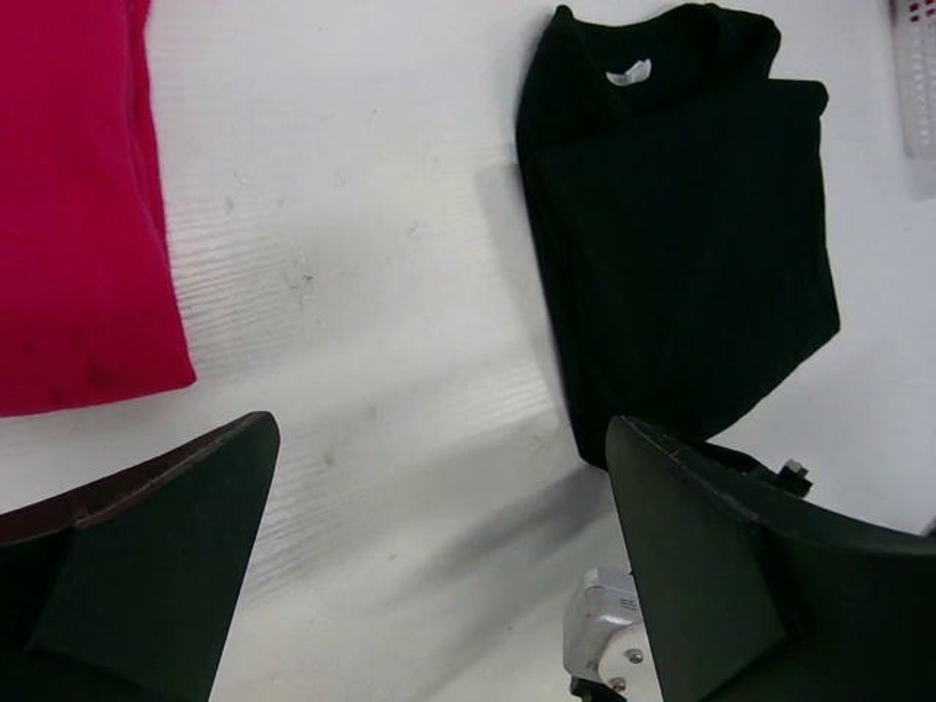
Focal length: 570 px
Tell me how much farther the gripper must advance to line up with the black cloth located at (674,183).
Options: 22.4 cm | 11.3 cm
22.4 cm

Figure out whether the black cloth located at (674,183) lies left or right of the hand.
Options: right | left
right

